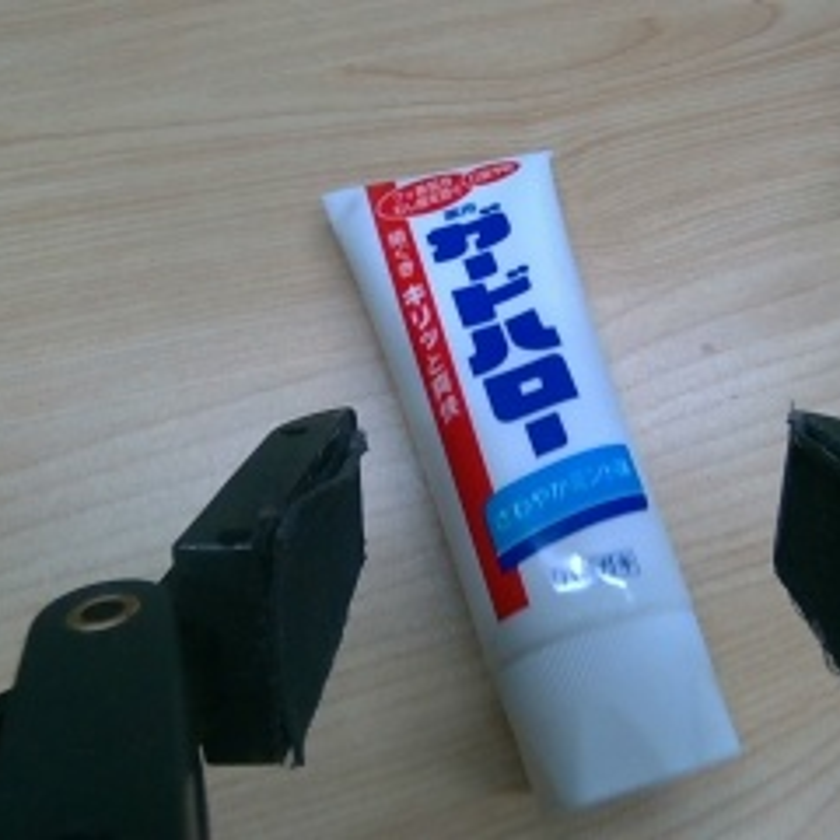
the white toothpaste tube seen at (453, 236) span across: 3.8 centimetres.
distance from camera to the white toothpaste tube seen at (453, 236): 17.7 centimetres.
